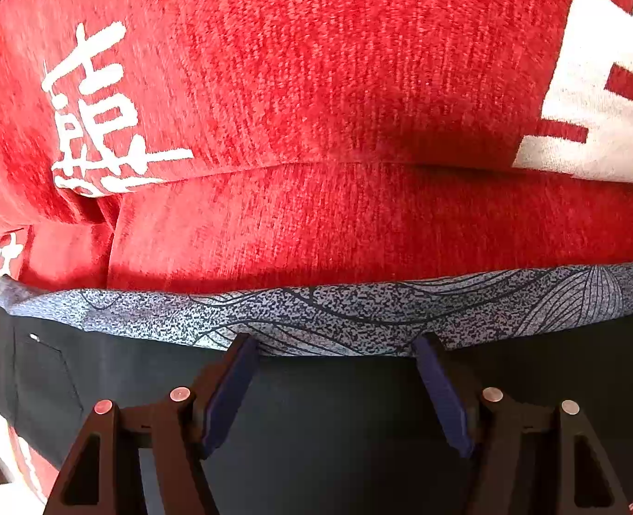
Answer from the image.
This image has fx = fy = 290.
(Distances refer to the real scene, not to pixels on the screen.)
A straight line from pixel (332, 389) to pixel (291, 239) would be 82 millimetres long.
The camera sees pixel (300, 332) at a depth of 126 millimetres.
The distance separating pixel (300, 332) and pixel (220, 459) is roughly 86 millimetres.
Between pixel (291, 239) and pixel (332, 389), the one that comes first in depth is pixel (332, 389).
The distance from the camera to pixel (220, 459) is 117 millimetres.
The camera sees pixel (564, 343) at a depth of 97 millimetres.
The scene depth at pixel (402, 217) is 145 millimetres.
